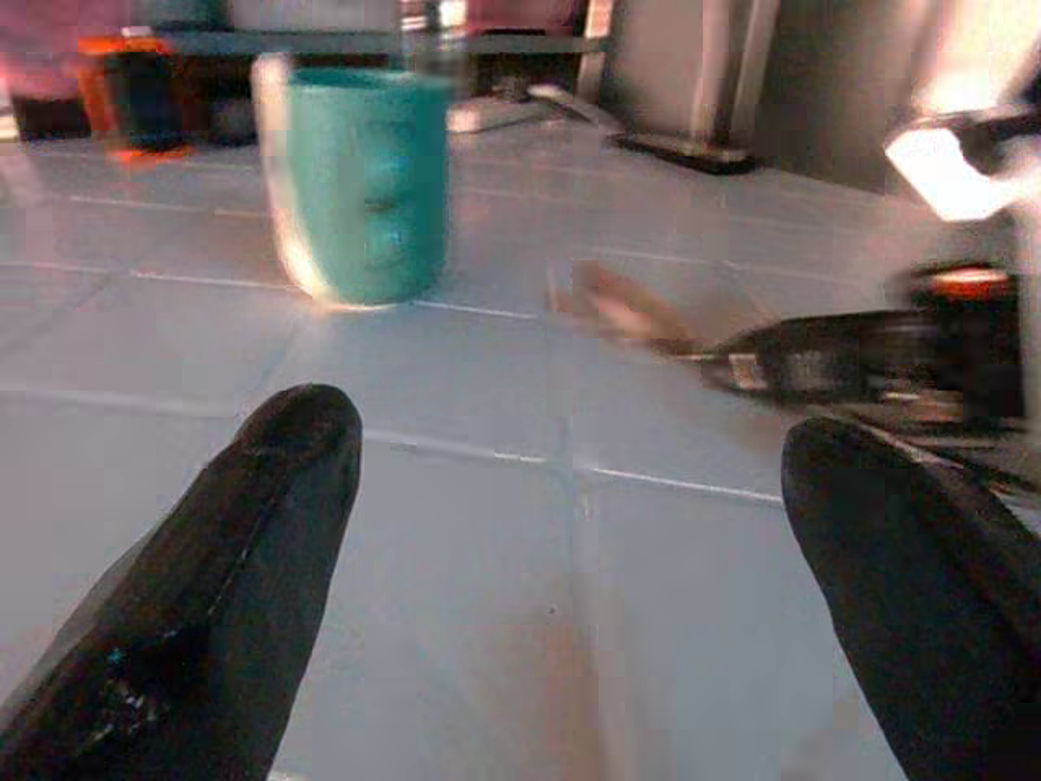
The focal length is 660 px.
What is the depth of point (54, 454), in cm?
19.9
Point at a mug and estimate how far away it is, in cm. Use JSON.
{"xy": [352, 139], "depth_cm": 24.6}
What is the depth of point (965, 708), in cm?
6.4
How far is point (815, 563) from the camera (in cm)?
9.2
